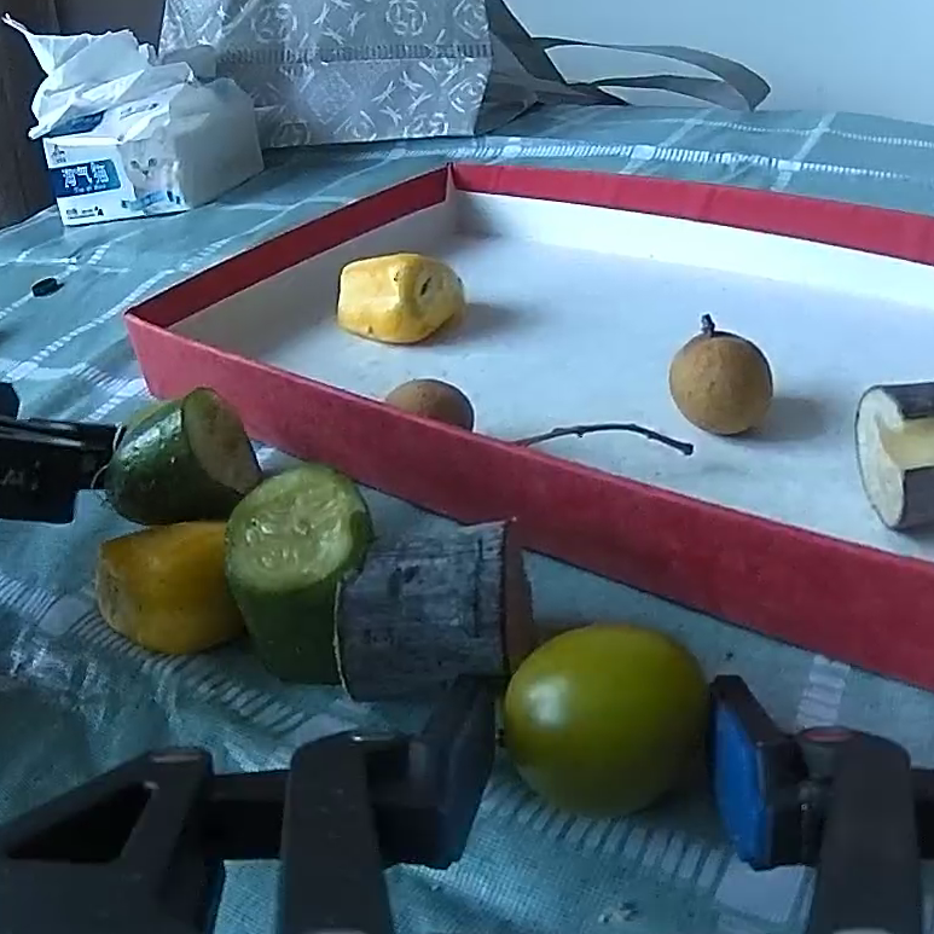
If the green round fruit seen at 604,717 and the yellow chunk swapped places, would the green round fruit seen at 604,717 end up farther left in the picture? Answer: yes
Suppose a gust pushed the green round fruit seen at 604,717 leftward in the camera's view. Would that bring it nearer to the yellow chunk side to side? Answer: yes
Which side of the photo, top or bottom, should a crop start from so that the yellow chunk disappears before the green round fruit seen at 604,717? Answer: top
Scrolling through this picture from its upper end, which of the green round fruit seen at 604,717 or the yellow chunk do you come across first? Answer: the yellow chunk
